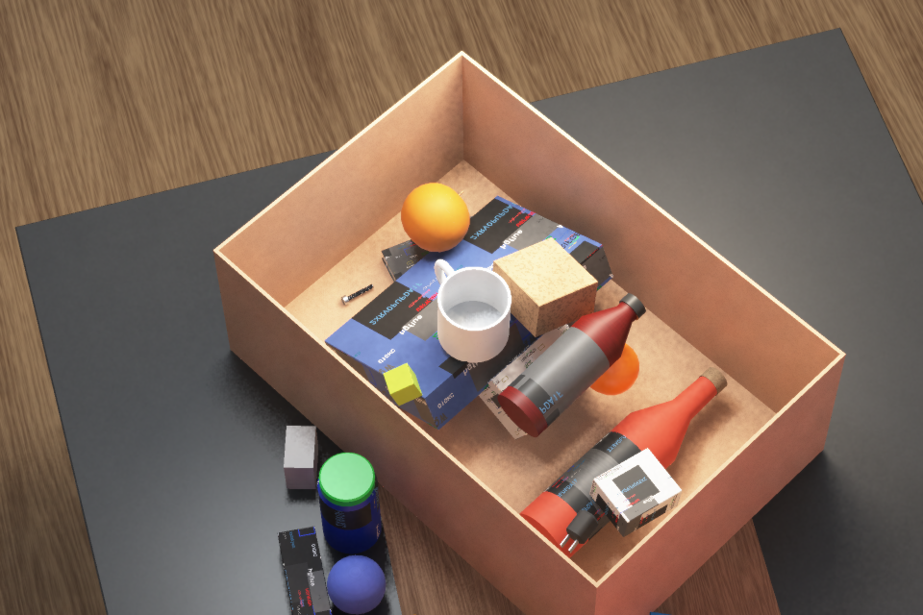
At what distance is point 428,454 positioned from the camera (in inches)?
108.48

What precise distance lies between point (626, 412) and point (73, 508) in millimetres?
1043

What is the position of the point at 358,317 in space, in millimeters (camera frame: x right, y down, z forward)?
(-123, 12, 3003)

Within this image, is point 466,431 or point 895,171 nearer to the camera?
point 466,431

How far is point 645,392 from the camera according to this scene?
3004mm

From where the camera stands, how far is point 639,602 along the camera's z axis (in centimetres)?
279.1

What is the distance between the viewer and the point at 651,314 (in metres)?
3.061

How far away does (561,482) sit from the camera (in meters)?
2.864

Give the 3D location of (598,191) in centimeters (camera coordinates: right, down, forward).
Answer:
(16.1, -13.7, 296.3)

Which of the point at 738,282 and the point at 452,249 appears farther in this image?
the point at 452,249

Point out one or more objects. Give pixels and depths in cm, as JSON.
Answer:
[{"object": "bottle", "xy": [614, 450], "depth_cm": 287.7}, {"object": "ball", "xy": [356, 584], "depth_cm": 281.0}]

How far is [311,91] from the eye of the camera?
13.364 feet

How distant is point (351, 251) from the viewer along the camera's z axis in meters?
3.112

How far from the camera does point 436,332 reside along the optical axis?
2.940 m

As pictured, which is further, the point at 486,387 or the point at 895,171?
the point at 895,171

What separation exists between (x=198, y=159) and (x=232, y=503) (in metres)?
1.174

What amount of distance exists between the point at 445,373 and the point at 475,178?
1.235ft

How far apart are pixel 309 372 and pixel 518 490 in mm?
284
